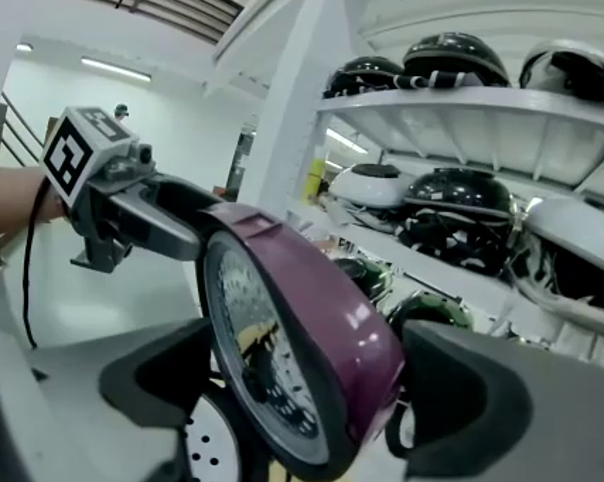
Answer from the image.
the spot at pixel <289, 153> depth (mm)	819
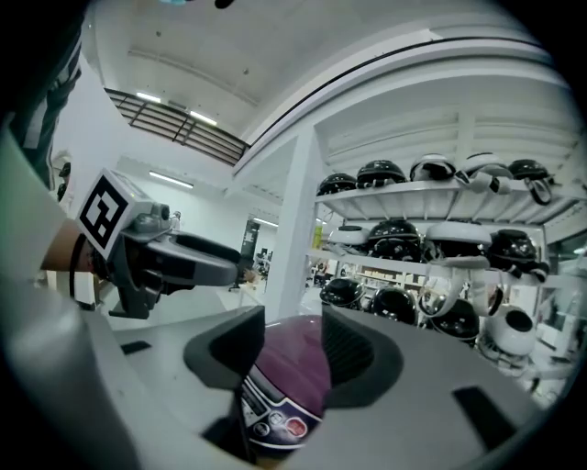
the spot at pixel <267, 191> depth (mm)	3621
